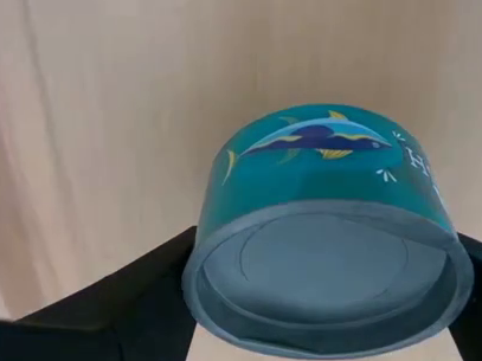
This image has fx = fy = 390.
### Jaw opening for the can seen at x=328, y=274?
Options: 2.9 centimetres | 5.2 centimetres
5.2 centimetres

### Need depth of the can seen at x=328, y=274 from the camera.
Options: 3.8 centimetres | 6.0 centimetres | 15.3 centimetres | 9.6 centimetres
9.6 centimetres

